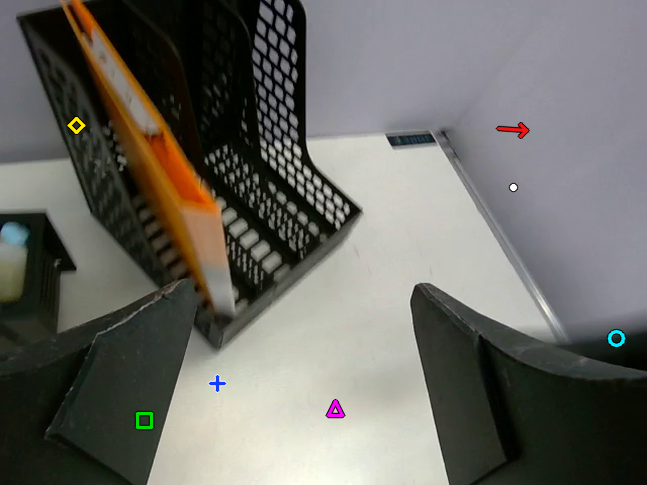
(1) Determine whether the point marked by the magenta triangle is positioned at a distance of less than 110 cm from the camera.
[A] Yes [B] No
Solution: A
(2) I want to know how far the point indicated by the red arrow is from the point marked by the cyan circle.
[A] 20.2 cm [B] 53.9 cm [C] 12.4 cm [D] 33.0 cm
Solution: B
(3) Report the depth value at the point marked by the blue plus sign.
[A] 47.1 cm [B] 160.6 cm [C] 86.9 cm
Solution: A
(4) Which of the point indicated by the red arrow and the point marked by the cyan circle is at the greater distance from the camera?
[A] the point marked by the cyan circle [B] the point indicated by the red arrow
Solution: B
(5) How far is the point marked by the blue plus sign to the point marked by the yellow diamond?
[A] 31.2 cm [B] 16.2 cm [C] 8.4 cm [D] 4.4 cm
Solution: A
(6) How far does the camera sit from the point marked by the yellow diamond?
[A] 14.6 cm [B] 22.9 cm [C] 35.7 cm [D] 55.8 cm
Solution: C
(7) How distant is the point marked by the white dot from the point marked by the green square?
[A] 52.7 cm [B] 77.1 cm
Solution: B
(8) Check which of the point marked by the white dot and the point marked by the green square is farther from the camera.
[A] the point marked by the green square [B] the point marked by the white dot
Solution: B
